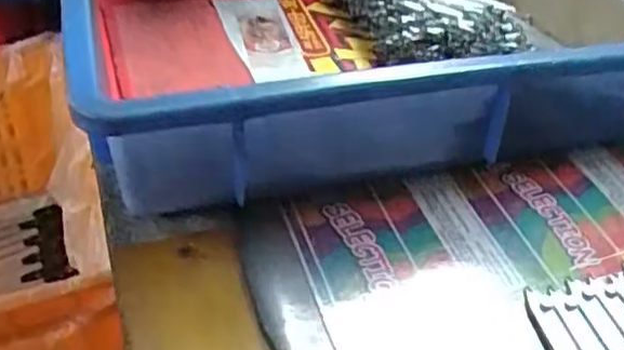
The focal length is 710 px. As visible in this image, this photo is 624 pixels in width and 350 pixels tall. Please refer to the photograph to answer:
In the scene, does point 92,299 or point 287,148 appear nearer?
point 287,148

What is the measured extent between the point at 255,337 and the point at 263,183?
8.6cm

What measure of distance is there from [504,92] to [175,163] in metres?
0.177

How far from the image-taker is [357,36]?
0.525 metres

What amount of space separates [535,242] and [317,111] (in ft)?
0.455

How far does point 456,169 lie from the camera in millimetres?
408

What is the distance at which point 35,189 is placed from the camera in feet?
2.709

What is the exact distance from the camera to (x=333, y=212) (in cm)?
38.3

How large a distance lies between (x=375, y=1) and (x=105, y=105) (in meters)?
0.250

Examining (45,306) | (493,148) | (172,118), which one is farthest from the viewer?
(45,306)

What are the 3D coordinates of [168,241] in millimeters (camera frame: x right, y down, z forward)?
(-72, 33, 371)

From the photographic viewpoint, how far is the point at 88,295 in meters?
0.498

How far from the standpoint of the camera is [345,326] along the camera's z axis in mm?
332

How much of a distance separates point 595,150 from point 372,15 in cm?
18.7

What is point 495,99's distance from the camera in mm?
381

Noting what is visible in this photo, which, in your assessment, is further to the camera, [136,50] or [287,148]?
[136,50]

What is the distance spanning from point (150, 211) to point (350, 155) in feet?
0.349

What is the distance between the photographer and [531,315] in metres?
0.333

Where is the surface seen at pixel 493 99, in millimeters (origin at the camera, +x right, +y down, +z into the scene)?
(100, -41, 379)

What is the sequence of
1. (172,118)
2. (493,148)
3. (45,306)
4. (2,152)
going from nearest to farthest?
(172,118), (493,148), (45,306), (2,152)

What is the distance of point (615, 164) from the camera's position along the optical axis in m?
0.424

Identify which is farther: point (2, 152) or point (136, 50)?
point (2, 152)

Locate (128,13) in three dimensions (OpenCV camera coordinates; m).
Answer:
(-0.131, -0.116, 0.525)
